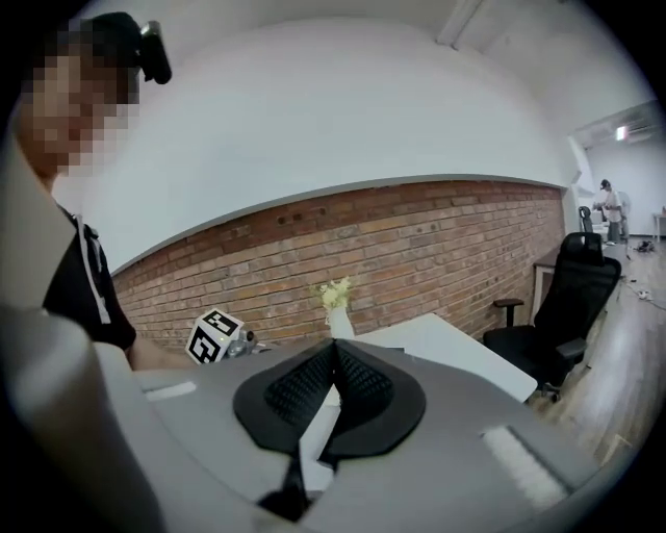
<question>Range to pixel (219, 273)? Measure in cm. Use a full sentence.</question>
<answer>Pixel (219, 273) is at a depth of 68cm.</answer>
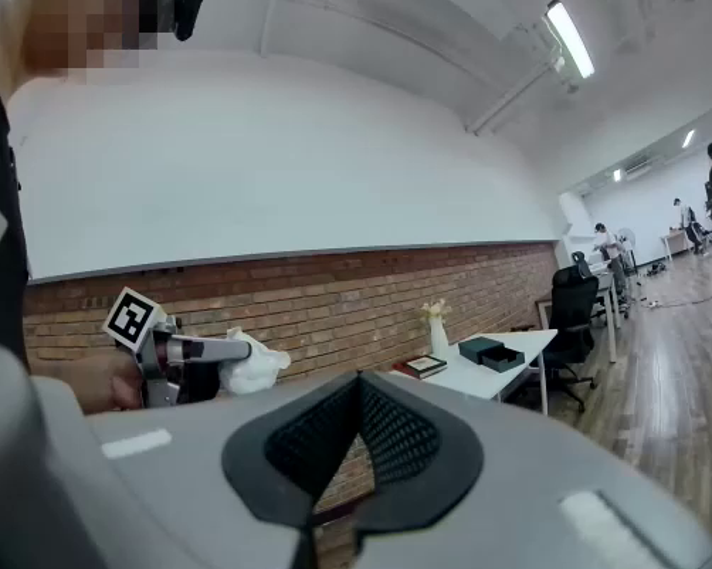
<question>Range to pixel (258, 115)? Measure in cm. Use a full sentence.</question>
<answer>Pixel (258, 115) is at a depth of 97cm.</answer>
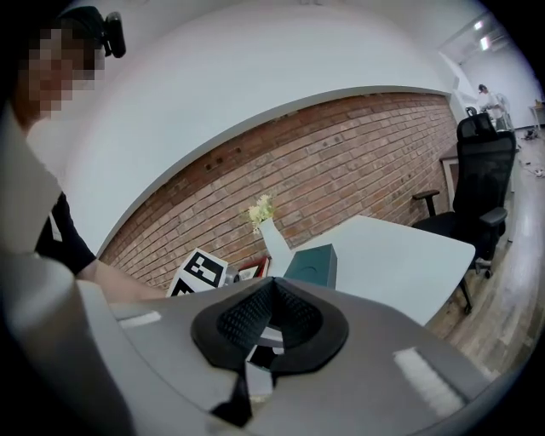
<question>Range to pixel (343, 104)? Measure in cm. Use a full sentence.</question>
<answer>Pixel (343, 104) is at a depth of 60cm.</answer>
